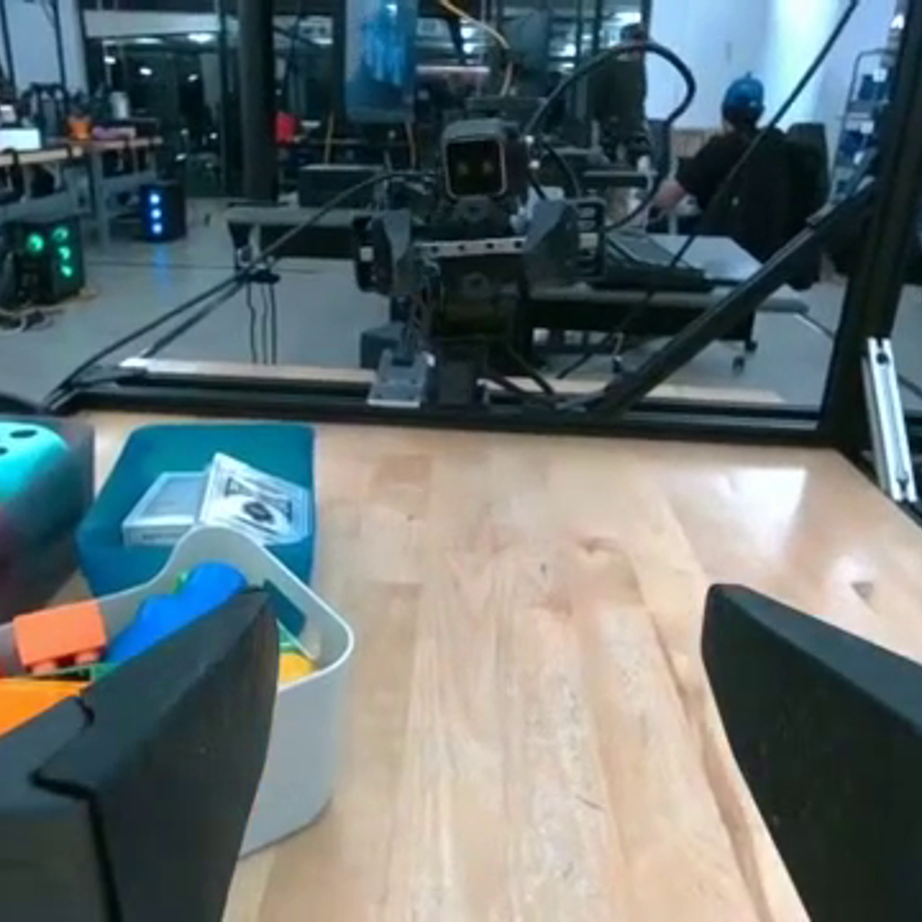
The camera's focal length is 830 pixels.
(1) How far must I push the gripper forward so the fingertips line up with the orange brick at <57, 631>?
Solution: Approximately 19.4 centimetres.
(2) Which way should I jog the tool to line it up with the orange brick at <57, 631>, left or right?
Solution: left
